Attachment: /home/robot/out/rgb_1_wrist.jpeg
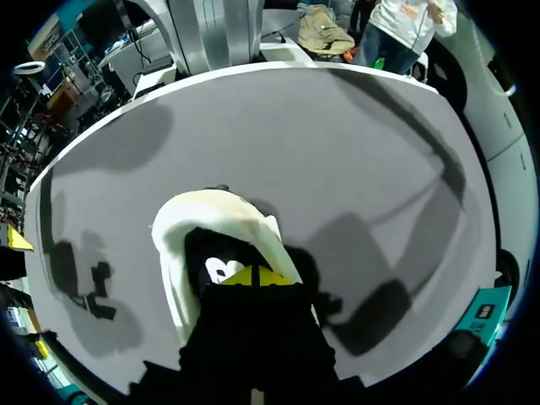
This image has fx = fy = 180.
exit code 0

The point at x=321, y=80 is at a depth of 25.5 centimeters.
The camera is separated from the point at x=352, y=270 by 17.1 centimeters.
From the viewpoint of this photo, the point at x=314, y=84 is 25.0 centimeters away.
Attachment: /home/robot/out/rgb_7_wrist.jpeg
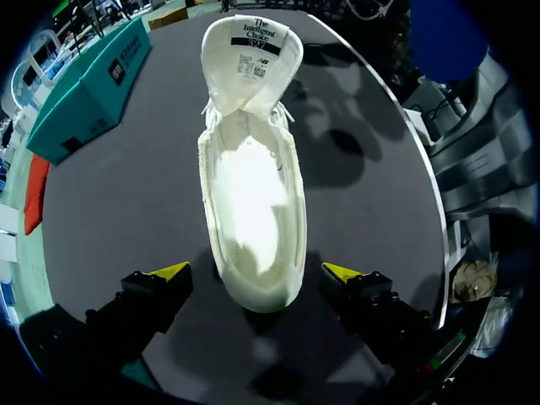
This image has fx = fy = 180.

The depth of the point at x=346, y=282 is 7.2 centimeters.
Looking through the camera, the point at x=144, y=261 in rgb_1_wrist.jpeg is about 16.7 centimeters away.
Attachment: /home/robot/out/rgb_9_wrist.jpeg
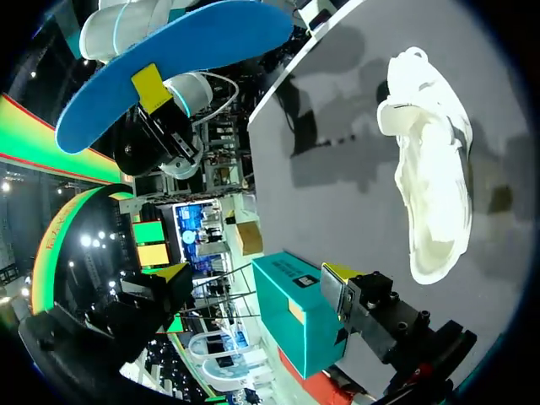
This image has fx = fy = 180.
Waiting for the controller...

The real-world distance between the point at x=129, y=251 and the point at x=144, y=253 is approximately 67.8 centimeters.
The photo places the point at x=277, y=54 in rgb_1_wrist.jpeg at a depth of 59.8 centimeters.
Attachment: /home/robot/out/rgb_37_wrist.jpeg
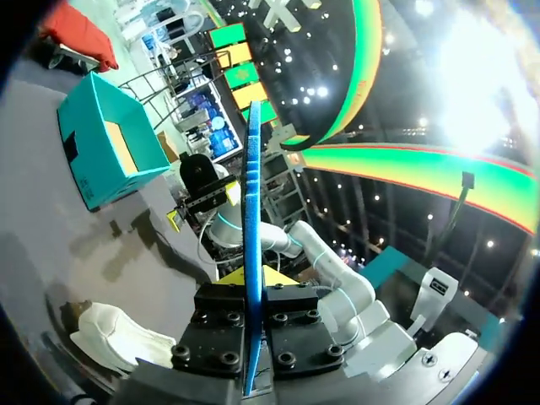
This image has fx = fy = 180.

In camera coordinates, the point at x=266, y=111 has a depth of 651.8 centimeters.
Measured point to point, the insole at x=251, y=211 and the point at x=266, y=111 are 738.3 centimeters apart.
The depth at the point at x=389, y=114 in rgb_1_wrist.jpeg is 24.1 centimeters.
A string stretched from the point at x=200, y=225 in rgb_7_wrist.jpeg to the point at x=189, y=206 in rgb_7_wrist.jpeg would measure 2.9 centimeters.
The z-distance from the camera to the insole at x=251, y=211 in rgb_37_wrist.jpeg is 8.2 centimeters.
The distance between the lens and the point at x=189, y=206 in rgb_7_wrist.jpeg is 21.8 centimeters.
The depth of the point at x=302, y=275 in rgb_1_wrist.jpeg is 16.9 centimeters.
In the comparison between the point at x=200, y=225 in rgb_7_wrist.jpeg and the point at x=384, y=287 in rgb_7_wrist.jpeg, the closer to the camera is the point at x=384, y=287 in rgb_7_wrist.jpeg.
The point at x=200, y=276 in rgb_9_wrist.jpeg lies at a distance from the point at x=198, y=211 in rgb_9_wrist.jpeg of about 251.5 centimeters.
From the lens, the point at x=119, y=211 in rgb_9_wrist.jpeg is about 509.7 centimeters away.
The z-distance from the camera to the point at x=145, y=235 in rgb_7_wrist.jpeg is 20.6 centimeters.
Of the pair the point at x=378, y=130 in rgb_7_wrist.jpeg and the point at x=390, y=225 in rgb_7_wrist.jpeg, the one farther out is the point at x=378, y=130 in rgb_7_wrist.jpeg.
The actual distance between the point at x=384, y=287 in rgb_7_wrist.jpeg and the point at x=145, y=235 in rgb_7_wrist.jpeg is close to 26.2 centimeters.
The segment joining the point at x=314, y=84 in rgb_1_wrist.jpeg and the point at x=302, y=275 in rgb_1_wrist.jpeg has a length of 29.3 centimeters.
